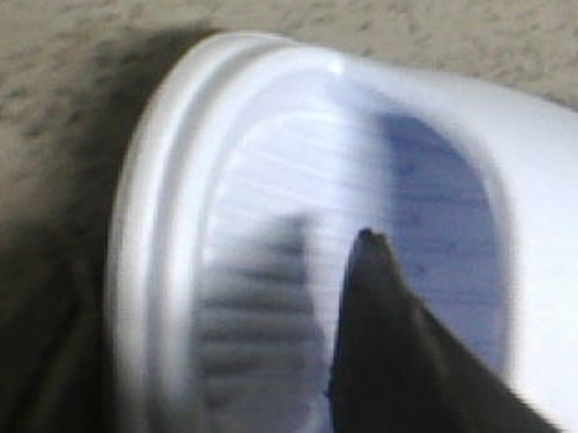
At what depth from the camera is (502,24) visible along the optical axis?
0.189 m

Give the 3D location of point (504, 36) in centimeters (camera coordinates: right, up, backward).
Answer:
(4.5, 3.8, -18.9)

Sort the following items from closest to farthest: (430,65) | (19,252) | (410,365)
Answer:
(410,365) < (19,252) < (430,65)

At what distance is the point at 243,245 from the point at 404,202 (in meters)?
0.031

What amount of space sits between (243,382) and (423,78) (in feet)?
0.169

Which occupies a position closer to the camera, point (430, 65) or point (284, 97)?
point (284, 97)

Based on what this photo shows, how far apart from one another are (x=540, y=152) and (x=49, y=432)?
7.6 centimetres

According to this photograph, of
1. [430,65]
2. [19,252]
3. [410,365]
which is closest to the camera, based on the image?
[410,365]

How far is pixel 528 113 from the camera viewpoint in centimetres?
13.4

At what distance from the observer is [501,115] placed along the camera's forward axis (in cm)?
13.0

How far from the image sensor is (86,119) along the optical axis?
0.129 meters

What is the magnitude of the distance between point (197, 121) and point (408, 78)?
0.121 ft

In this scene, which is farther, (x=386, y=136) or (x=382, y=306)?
(x=386, y=136)

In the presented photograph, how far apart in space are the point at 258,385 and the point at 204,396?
1.2 cm

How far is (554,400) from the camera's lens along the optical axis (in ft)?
0.403

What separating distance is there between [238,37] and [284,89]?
1.1 centimetres

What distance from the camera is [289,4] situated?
0.505ft

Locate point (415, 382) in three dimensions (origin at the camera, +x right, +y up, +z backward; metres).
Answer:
(0.013, -0.017, -0.099)

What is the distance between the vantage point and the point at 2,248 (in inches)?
4.78

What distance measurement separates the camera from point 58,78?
0.417ft

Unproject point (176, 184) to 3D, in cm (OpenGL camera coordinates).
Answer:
(-1.4, 0.4, -11.1)

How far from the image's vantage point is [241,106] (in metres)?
0.119

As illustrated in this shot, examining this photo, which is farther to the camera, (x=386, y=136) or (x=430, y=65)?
(x=430, y=65)
